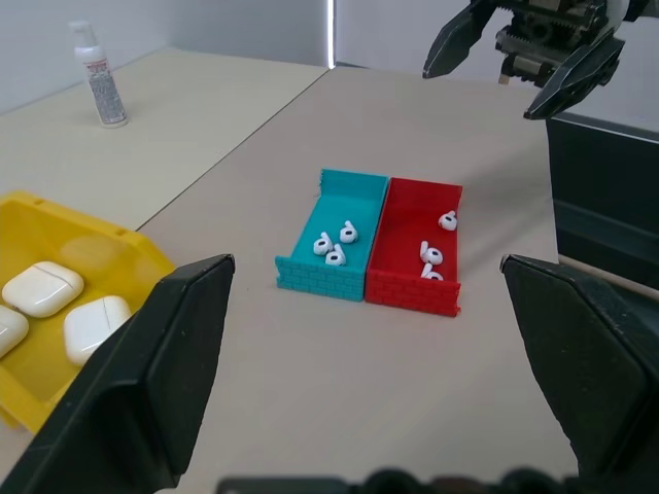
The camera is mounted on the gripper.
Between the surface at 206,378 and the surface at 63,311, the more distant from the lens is the surface at 63,311.
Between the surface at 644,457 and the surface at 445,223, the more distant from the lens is the surface at 445,223.
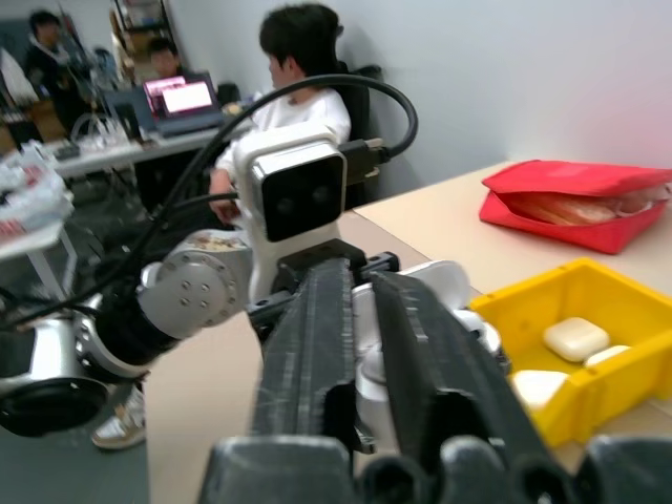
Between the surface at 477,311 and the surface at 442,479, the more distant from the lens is the surface at 477,311.
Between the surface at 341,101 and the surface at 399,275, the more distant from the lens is the surface at 341,101.
